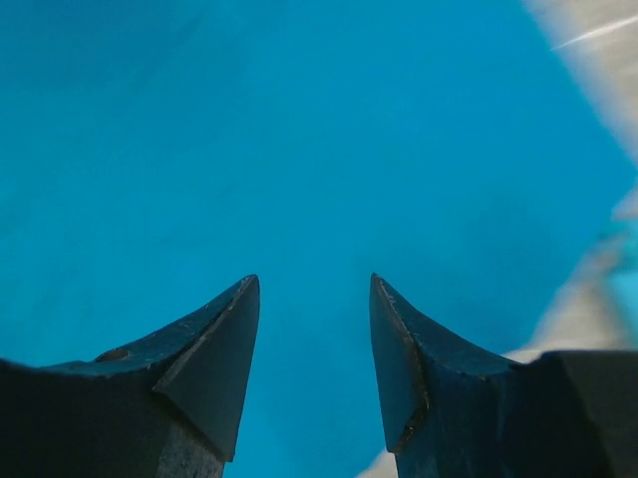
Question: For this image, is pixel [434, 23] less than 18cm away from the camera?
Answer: no

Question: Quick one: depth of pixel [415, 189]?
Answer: Roughly 28.2cm.

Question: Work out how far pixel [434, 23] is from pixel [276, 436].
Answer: Close to 32.0cm.

